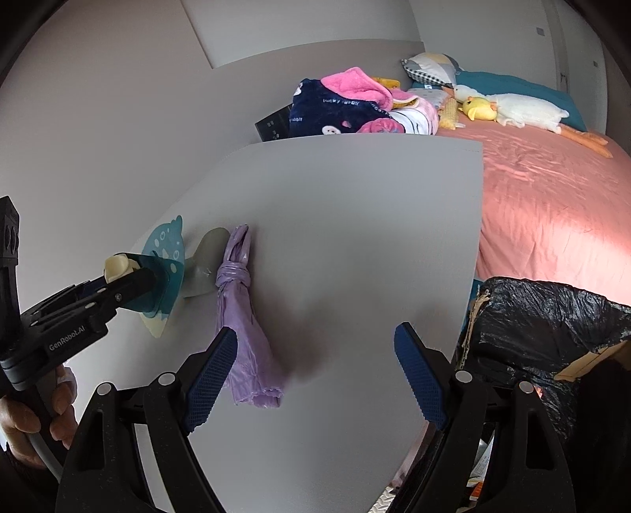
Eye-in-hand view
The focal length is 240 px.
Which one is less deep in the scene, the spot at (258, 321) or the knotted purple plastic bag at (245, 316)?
The knotted purple plastic bag at (245, 316).

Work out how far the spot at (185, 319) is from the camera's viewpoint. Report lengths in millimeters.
197 mm.

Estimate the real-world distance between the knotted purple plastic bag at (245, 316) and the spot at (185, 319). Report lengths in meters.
0.094 m.

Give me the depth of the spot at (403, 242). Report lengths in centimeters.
17.9 cm.

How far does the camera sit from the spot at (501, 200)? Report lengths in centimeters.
53.8 cm.

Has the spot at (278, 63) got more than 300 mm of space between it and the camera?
Yes.

